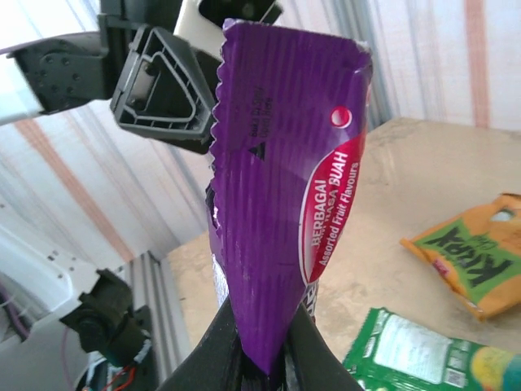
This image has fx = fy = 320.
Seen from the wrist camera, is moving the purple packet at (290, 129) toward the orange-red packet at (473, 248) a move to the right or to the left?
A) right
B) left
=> A
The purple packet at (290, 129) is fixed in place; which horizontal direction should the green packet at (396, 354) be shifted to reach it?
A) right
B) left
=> B
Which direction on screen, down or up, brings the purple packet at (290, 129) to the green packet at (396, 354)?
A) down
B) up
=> A
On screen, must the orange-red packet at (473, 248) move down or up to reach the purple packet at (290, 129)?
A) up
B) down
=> A
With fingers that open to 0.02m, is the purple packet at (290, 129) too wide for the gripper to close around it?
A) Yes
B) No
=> A
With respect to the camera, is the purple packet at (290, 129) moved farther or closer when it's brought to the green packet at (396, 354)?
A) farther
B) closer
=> A
